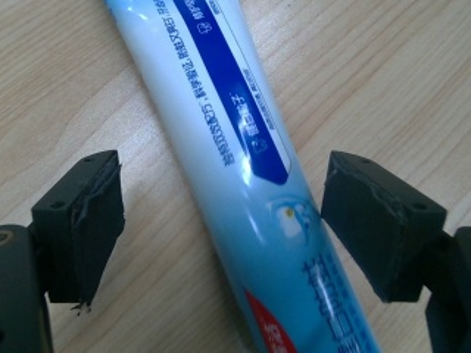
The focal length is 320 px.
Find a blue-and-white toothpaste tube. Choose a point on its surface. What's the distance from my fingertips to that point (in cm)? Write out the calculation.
Where the fingertips would meet: pixel (230, 197), depth ≈ 11.4 cm
Blue-and-white toothpaste tube: pixel (186, 37), depth ≈ 11.2 cm
Forward = object depth - fingertip depth = 11.2 - 11.4 = -0.2 cm
Right of the fingertips ≈ -1.6 cm
Down from the fingertips ≈ -5.6 cm
Distance = sqrt(forward^2 + right^2 + down^2) = sqrt((-0.2)^2 + (-1.6)^2 + (-5.6)^2) = 5.8 cm
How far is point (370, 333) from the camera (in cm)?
9.7
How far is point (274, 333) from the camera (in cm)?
9.6
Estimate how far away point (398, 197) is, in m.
0.07
